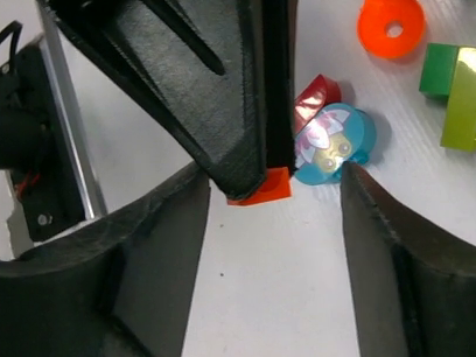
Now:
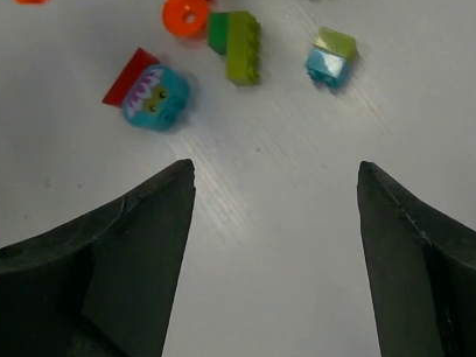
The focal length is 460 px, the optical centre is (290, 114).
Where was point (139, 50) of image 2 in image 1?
[319, 78]
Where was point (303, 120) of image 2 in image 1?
out of view
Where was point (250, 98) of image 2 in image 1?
[465, 171]
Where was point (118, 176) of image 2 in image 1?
[268, 226]
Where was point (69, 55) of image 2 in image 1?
hidden
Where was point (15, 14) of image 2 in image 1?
out of view
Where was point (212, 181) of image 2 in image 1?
hidden
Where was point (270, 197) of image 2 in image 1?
hidden
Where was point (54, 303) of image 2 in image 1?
on the gripper
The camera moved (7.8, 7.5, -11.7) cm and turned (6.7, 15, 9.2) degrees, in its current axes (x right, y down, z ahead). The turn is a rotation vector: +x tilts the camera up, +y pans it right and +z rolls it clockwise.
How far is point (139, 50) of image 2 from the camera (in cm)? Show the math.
Same point in image 1: (319, 78)
Lens distortion: small
Corrected for the turn = (319, 78) rotated by (-6.7, -15, -9.2) degrees = (196, 137)
Parallax in y = 137 - 50 = 87 px
Pixels from centre = 137 - 114 = 23 px
Depth = (focal length × move down - pixels from centre × move ahead) / parallax = (460 × 7.5 - 23 × (-11.7)) / 87 = (3450 - (-269.1)) / 87 = 3719.1 / 87 = 42.7 cm
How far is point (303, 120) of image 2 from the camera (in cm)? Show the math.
Same point in image 1: out of view, so can't triangulate
Depth by eye ≈ 42.1 cm
